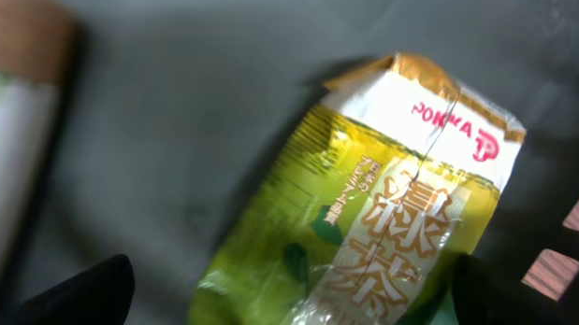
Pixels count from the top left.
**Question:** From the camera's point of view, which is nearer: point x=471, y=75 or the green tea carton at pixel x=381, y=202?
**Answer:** The green tea carton at pixel x=381, y=202.

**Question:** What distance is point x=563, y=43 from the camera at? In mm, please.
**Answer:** ~136mm.

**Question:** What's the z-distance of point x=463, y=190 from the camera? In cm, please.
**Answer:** ~8.8cm.

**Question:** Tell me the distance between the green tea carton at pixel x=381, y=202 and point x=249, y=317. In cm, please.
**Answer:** ~5.4cm.

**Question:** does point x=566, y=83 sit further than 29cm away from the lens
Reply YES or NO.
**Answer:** NO.

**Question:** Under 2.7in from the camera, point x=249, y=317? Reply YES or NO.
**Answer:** NO.

